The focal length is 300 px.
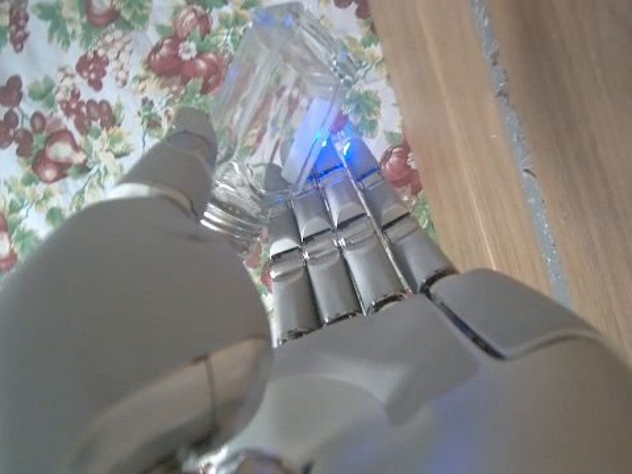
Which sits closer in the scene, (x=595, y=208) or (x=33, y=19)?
(x=595, y=208)

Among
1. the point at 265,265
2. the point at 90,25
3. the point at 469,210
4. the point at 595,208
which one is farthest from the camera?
the point at 90,25

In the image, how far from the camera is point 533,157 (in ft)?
0.666

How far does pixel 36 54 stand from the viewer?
536mm

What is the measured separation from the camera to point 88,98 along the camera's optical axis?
20.60 inches

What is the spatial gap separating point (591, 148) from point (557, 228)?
61 millimetres

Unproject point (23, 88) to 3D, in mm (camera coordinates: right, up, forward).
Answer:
(-488, 228, 534)

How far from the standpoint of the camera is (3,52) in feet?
1.776

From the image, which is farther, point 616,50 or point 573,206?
point 573,206

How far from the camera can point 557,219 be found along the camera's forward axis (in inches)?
7.74

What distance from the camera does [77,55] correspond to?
528 mm

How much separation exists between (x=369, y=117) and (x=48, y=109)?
0.537 metres

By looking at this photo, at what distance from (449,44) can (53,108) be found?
619 mm

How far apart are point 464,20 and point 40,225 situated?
0.656 m

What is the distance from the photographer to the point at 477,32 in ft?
0.747

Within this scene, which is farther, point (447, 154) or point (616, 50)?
point (447, 154)

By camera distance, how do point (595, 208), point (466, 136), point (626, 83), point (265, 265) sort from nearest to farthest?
point (626, 83) < point (595, 208) < point (466, 136) < point (265, 265)

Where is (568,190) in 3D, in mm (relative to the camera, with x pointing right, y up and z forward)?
(163, 28, 180)

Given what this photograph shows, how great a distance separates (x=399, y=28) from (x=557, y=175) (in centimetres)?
29.4

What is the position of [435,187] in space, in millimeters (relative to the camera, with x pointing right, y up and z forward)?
(172, 65, 413)

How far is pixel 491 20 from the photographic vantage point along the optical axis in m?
0.207

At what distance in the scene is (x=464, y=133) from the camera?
11.44 inches

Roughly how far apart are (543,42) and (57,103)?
2.224ft
